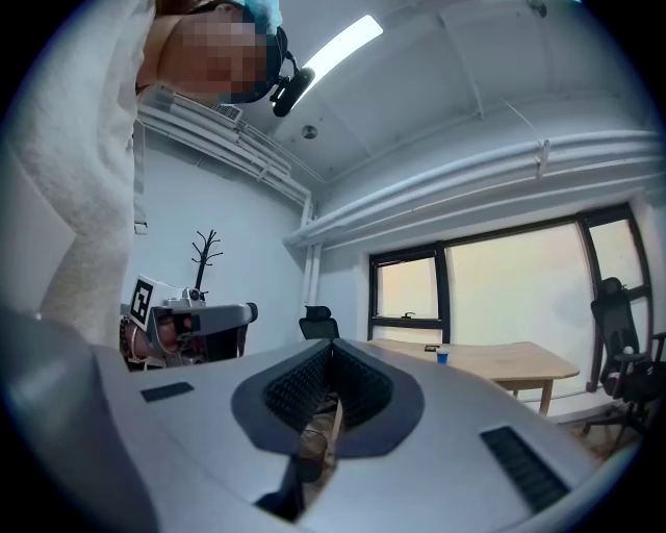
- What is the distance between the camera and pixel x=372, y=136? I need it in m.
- 1.82 meters
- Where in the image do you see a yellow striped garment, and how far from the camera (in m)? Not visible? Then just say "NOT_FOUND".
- NOT_FOUND
